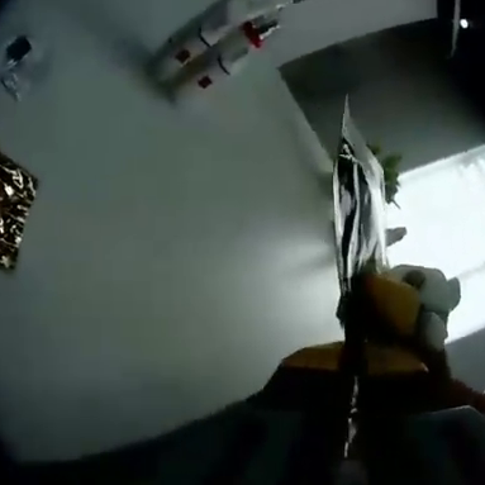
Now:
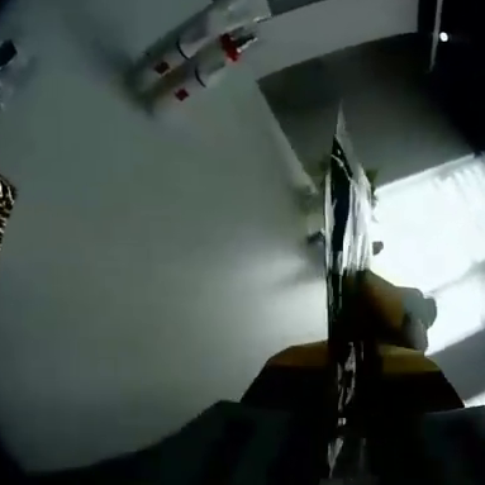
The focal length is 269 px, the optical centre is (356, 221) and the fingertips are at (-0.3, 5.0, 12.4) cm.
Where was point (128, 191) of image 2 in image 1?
[152, 180]
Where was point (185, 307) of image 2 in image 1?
[208, 293]
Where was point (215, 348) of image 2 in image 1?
[238, 335]
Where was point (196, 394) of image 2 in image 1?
[211, 382]
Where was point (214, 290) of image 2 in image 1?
[235, 277]
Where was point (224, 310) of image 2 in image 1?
[248, 296]
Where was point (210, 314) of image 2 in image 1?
[234, 300]
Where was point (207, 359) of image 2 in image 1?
[229, 345]
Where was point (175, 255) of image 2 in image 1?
[198, 242]
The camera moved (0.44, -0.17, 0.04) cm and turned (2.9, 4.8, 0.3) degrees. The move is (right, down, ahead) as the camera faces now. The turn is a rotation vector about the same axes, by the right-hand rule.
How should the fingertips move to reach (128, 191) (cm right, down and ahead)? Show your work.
In image 1: (152, 180)
Lens distortion: too large to triangulate
Estimated depth: about 18.3 cm
Right of the camera: about -21.3 cm
Down from the camera: about -2.8 cm
From the fingertips = (right, down, depth) - fingertips = (-21.3, -2.8, 18.3) - (-0.3, 5.0, 12.4) = (-21.0, -7.8, 5.9) cm
Would closing now pinch that exact spot? no
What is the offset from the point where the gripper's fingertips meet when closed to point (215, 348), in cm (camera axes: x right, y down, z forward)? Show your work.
In image 1: (238, 335)
Lens distortion: too large to triangulate
Estimated depth: about 23.4 cm
Right of the camera: about -14.9 cm
Down from the camera: about 13.6 cm
From the fingertips = (right, down, depth) - fingertips = (-14.9, 13.6, 23.4) - (-0.3, 5.0, 12.4) = (-14.6, 8.6, 11.0) cm
Would closing now pinch that exact spot? no
